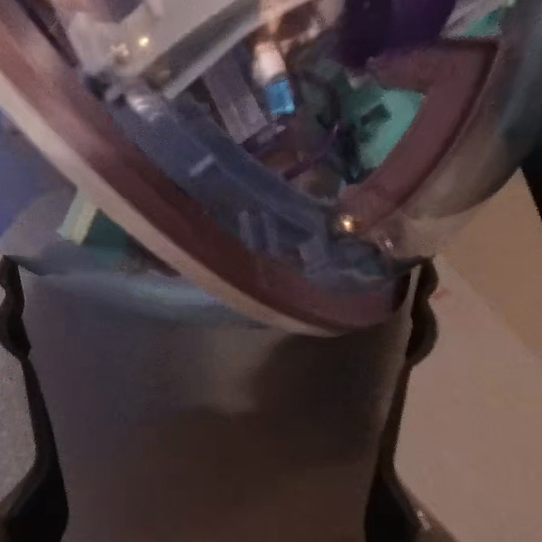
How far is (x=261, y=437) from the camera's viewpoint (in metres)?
0.159

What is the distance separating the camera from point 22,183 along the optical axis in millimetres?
67

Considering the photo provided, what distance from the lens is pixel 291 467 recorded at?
0.504 ft

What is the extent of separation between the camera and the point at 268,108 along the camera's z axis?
0.070m

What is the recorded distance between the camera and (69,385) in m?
0.180
